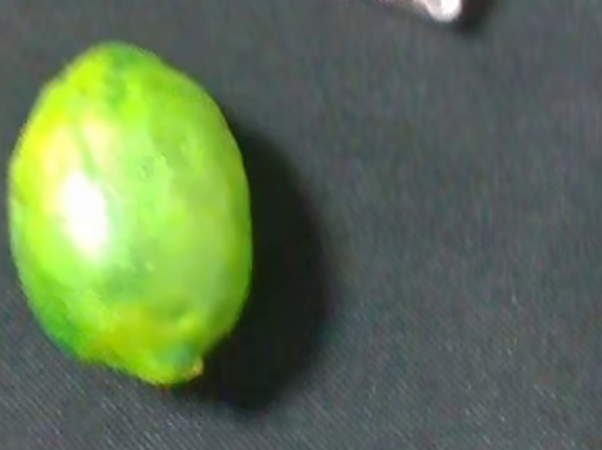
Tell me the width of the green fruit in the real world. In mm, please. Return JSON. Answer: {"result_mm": 61}
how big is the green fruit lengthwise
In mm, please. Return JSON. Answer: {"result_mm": 86}
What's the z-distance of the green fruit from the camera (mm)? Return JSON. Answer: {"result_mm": 306}
